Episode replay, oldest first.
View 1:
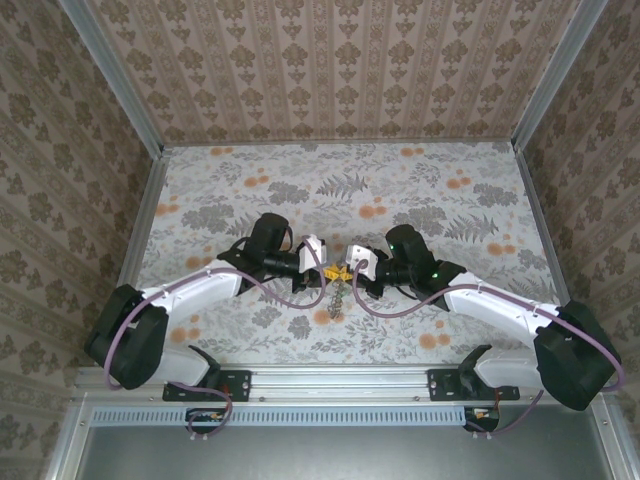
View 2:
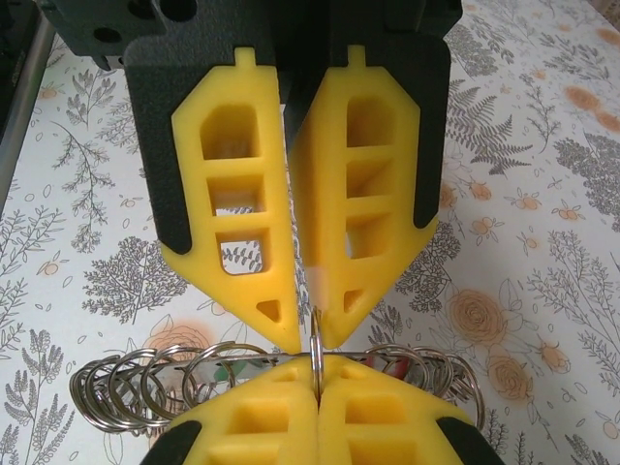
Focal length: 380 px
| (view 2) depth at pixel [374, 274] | 0.088 metres |
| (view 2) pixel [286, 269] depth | 0.081 metres |
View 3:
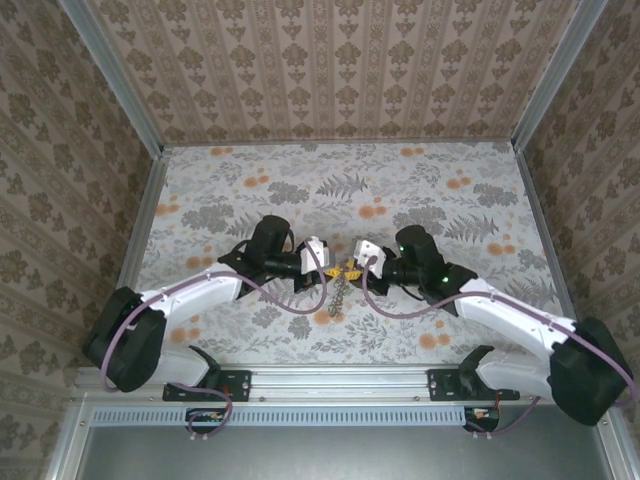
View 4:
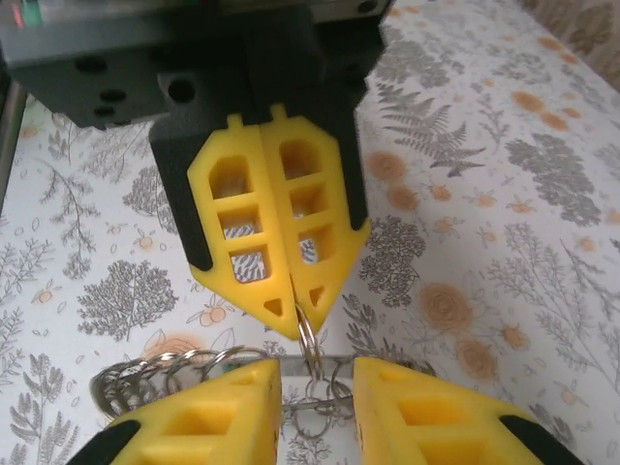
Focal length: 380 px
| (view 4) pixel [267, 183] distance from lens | 0.097 metres |
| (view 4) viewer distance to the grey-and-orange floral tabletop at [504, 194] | 0.362 metres |
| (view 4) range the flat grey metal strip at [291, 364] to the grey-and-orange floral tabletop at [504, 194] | 0.261 metres |
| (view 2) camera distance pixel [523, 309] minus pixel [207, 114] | 0.194 metres |
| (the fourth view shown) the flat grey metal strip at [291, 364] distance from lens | 0.242 metres |
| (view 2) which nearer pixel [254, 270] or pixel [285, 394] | Pixel [285, 394] |
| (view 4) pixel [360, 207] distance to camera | 0.105 metres |
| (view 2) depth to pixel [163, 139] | 0.071 metres |
